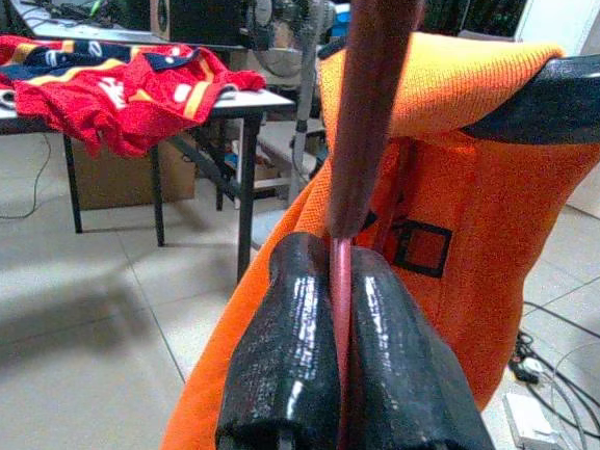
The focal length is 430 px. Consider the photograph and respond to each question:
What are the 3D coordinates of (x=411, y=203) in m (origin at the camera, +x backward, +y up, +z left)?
(-0.147, 0.008, -0.039)

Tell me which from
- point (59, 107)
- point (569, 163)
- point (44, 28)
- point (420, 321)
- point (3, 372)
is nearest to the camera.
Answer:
point (420, 321)

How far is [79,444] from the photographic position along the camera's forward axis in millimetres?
847

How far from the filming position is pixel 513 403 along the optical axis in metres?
1.099

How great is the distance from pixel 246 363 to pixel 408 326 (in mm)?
26

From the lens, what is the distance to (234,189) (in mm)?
979

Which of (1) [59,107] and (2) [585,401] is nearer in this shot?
(1) [59,107]

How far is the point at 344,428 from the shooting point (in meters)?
0.062

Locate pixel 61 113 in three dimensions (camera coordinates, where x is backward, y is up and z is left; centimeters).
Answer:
(-60.2, 16.3, 34.9)

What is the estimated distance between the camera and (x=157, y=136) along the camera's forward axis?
2.312ft

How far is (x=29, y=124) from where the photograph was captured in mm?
605

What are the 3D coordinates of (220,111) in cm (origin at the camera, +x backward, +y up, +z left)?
(-78.5, 21.4, 15.0)

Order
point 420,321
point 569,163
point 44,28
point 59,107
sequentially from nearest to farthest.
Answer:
point 420,321 < point 569,163 < point 59,107 < point 44,28

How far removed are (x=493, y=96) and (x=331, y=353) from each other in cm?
10.2

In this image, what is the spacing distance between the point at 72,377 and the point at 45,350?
11.6 centimetres

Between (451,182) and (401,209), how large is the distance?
0.063 ft

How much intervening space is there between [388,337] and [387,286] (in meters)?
0.011

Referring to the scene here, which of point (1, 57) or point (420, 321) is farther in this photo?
point (1, 57)

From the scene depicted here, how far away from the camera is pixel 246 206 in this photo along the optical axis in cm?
95.9

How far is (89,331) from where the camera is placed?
1.085m

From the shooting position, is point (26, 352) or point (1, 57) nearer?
point (1, 57)

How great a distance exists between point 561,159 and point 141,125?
0.652 m

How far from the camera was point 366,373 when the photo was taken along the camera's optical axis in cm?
6.2
